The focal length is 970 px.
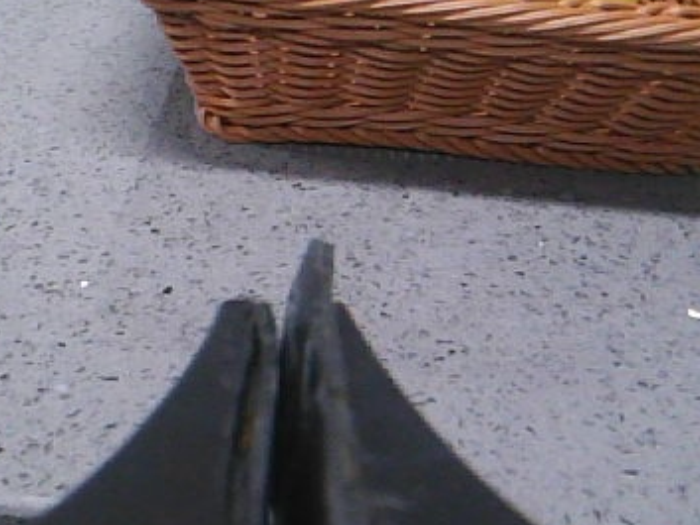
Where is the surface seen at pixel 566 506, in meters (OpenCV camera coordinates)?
(0.043, 0.048, 0.204)

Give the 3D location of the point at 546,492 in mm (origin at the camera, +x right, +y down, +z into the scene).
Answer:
(39, 46, 206)

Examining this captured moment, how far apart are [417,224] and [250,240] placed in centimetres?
5.0

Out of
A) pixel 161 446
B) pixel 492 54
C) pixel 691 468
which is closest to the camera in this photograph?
pixel 161 446

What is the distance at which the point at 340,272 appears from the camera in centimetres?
26.1

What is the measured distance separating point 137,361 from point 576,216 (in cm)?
14.5

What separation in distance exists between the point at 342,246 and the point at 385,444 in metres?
0.19

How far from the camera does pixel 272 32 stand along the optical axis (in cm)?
27.1

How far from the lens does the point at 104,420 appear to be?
0.21 m

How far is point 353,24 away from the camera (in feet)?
0.86

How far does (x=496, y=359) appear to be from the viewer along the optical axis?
23.9cm

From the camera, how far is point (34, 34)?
14.62 inches

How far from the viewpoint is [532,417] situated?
224 millimetres

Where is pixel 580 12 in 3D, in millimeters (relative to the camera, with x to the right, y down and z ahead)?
(61, -67, 258)

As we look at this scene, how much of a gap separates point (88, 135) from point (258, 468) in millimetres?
234

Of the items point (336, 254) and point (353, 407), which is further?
point (336, 254)

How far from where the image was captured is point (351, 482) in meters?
0.08

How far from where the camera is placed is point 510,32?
0.856ft

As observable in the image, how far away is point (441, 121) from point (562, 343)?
8.9 centimetres

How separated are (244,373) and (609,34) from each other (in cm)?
19.2

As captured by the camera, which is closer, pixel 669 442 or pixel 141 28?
pixel 669 442

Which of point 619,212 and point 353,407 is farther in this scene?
point 619,212

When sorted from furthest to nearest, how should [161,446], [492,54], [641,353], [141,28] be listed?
[141,28] → [492,54] → [641,353] → [161,446]
